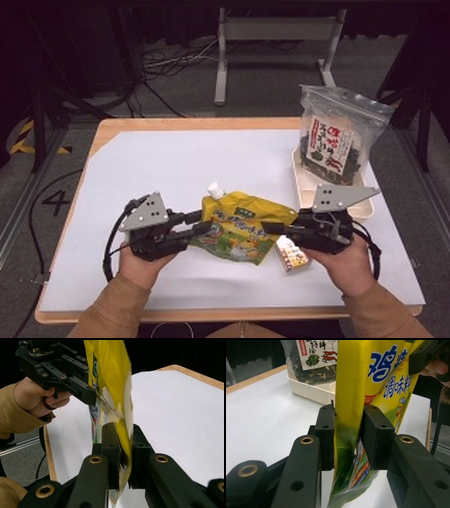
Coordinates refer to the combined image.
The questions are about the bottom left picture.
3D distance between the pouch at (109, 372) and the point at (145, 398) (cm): 40.2
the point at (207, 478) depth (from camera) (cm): 26.5
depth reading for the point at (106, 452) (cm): 7.7
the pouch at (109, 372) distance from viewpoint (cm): 7.7
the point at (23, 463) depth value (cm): 118.9
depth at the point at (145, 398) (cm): 46.3
